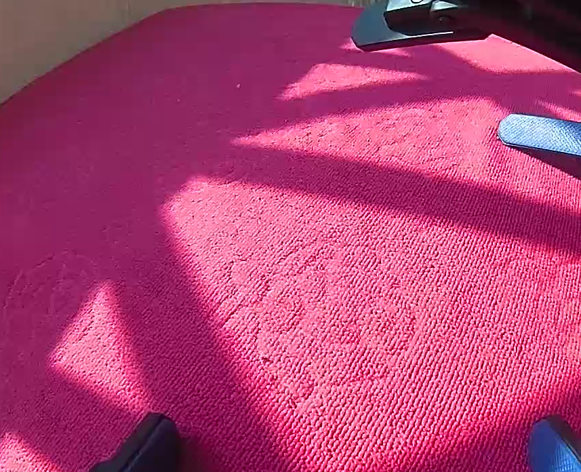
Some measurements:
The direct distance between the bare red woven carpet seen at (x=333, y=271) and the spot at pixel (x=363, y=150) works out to 80 millimeters.
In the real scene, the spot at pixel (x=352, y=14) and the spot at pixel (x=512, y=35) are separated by 317 millimeters, point to point.
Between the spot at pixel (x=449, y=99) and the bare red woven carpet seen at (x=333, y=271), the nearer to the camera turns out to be the bare red woven carpet seen at (x=333, y=271).
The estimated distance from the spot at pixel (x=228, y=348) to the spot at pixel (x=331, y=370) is 36 millimeters.
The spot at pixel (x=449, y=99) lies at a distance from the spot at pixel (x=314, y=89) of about 86 millimeters.
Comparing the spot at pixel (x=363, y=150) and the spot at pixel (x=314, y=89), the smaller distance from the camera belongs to the spot at pixel (x=363, y=150).
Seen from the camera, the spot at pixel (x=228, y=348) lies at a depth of 135 millimeters.
